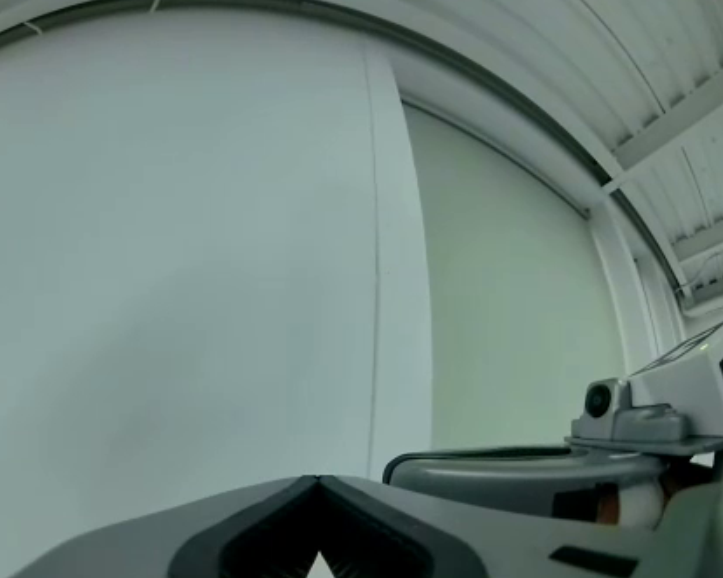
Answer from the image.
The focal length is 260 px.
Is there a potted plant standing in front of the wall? No, there isn't one.
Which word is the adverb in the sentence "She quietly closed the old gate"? Quietly
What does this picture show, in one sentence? A wide-angle view of a plain pale wall and a greenish panel beneath a ribbed white ceiling, with grey gripper parts along the bottom edge.
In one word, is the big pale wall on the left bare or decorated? Bare
How distant is the white wall seen at x=103, y=289 from the pale green panel seen at x=498, y=308? Roughly is fine. About 0.90 m
